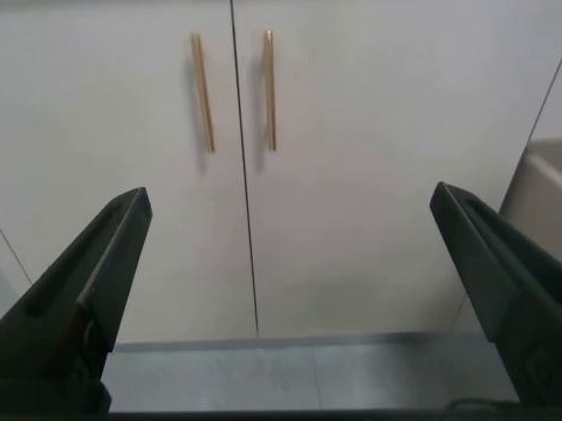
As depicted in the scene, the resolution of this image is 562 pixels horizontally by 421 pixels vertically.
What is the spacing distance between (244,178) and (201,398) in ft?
1.720

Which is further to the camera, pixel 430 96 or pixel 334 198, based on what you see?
pixel 334 198

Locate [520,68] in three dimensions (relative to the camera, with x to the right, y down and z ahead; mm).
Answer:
(287, -171, 475)

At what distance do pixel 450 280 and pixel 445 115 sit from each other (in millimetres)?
331

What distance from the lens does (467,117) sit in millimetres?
510

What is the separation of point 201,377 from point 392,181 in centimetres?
59.1

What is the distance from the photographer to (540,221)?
21.66 inches

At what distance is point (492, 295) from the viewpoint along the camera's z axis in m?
0.097

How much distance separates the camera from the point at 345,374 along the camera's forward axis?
2.768 feet

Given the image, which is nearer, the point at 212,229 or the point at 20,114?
the point at 20,114

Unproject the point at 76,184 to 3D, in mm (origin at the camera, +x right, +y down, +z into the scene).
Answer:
(-287, -37, 531)

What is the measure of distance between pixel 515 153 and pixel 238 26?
41.3 centimetres

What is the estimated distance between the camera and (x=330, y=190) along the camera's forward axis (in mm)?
566

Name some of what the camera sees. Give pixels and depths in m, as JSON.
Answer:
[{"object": "double cabinet doors", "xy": [241, 176], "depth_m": 0.541}]

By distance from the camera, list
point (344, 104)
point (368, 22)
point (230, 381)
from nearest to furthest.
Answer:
point (368, 22), point (344, 104), point (230, 381)

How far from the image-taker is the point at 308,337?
79.8cm

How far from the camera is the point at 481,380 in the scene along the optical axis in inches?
32.89

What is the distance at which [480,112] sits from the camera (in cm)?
50.7
